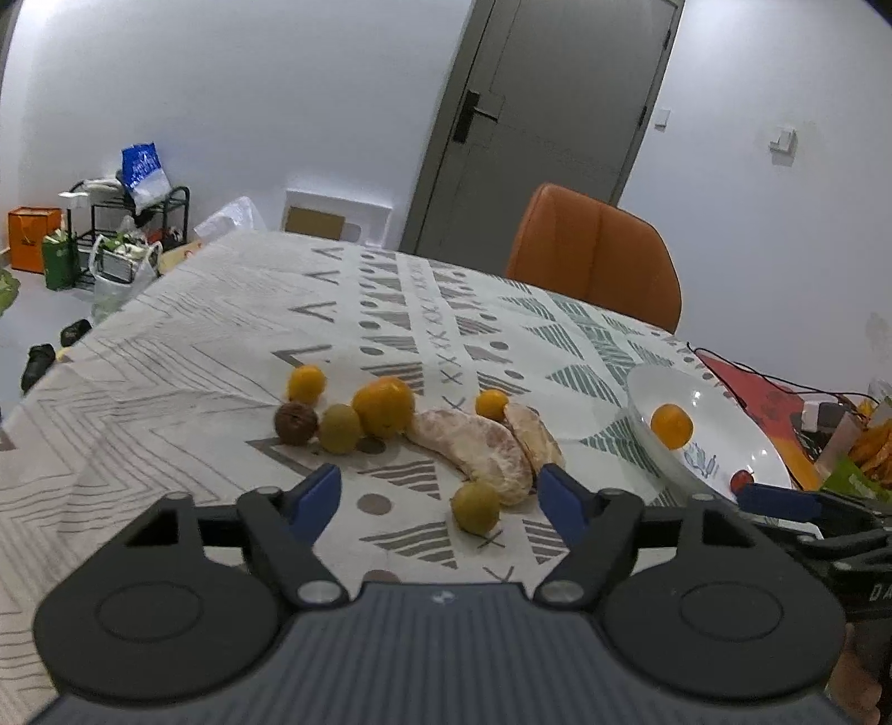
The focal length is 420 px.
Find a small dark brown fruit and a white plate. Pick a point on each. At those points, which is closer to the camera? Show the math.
Small dark brown fruit: at (295, 421), depth ~ 21.9 cm
White plate: at (726, 441), depth ~ 35.9 cm
Depths: 21.9 < 35.9
Answer: small dark brown fruit
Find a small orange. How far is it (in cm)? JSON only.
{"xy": [673, 426], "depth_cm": 30.8}
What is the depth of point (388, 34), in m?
1.212
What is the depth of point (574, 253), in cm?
82.1
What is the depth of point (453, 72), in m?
1.326
